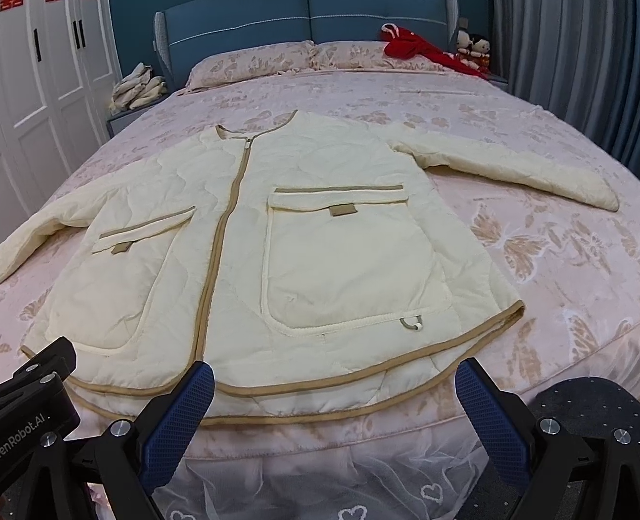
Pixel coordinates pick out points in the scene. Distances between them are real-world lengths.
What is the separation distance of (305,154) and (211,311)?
299 mm

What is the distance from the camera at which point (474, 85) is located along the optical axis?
1.101 m

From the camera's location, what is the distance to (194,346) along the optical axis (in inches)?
8.37

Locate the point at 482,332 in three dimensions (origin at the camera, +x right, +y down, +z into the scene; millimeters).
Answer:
(126, 55, 205)

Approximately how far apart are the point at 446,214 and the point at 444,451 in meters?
0.231

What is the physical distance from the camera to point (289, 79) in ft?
3.819

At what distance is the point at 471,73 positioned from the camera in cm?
129.3

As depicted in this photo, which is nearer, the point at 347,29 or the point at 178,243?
the point at 178,243

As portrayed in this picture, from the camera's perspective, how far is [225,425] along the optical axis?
7.46 inches

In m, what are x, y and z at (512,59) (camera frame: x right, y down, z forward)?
(1.285, -1.423, 1.401)

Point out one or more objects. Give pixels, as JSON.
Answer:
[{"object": "headboard", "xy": [304, 8]}]

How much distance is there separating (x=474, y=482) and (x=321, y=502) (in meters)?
0.114

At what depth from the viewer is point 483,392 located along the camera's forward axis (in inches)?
3.17

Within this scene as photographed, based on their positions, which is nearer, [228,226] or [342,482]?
[342,482]

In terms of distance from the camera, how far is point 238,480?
0.556ft

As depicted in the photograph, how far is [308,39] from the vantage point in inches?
58.32

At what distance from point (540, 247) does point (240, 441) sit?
0.366m

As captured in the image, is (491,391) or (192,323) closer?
(491,391)
